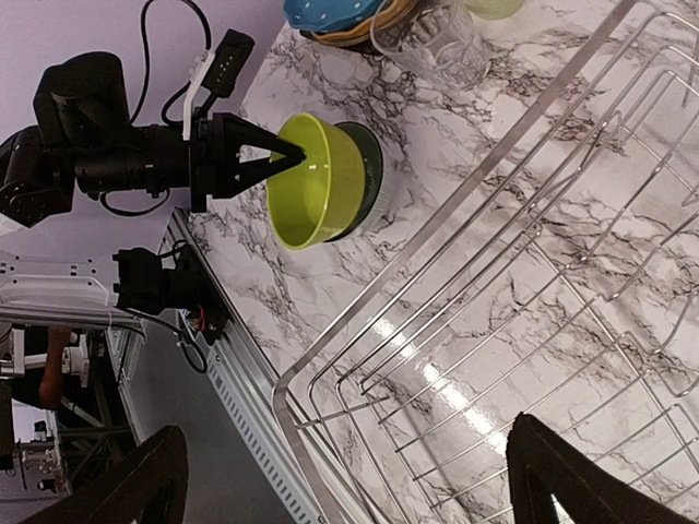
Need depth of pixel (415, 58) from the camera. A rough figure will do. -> approx. 30 centimeters
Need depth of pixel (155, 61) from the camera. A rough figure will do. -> approx. 53 centimeters
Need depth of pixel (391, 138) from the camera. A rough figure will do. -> approx. 37 centimeters
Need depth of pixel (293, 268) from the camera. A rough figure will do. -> approx. 44 centimeters
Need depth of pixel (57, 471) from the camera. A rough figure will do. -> approx. 217 centimeters
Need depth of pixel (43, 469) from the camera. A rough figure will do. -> approx. 209 centimeters
